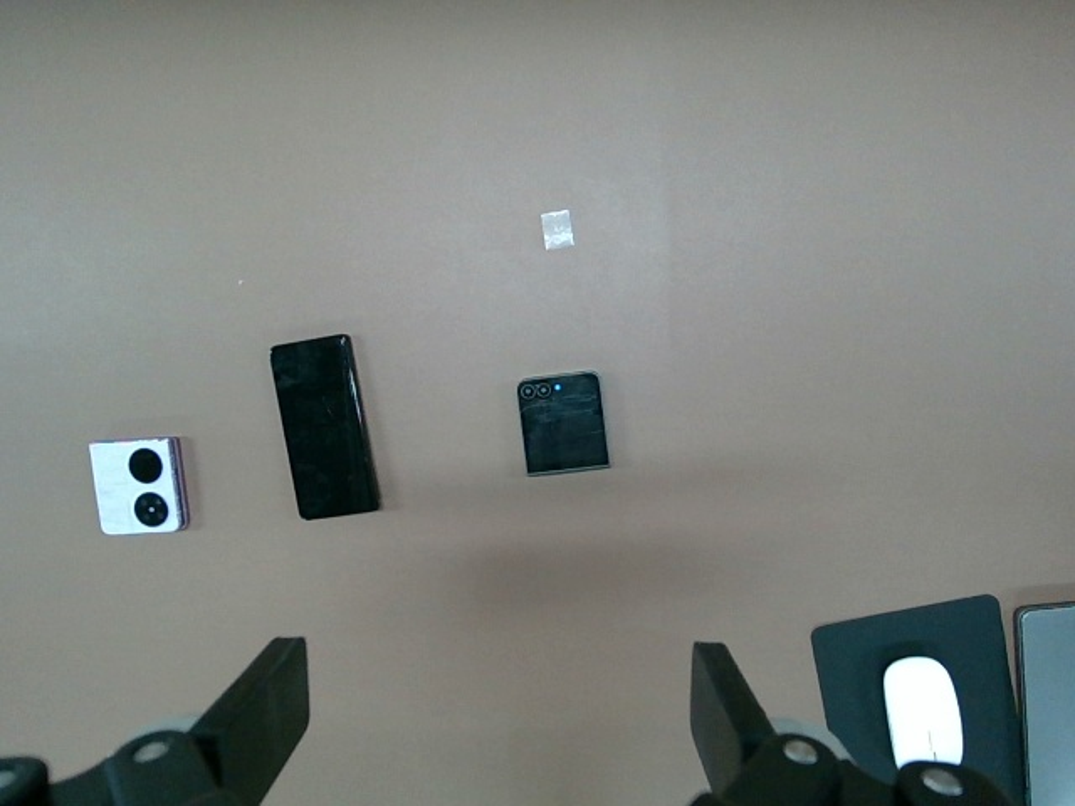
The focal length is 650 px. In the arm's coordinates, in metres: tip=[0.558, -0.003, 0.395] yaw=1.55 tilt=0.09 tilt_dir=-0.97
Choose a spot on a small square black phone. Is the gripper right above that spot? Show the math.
Small square black phone: pixel (561, 412)
Where the gripper would land: (563, 418)
Gap right in the image ~ -0.001 m
Gap up in the image ~ 0.006 m
Image right, in the arm's axes = (cos(yaw), sin(yaw)) = (cos(1.55), sin(1.55)) = (0.021, 1.000)
Image up, in the arm's axes = (-sin(yaw), cos(yaw)) = (-1.000, 0.021)
Move = gap right * image right + gap up * image up = -0.001 * (0.021, 1.000) + 0.006 * (-1.000, 0.021) = (-0.006, -0.001) m
New position = tip + move = (0.558, -0.003) + (-0.006, -0.001) = (0.552, -0.004) m
Distance to move = sqrt((-0.006)**2 + (-0.001)**2) = 0.006 m
Lined up (within 0.02 m)? 0.006 < 0.02, so yes
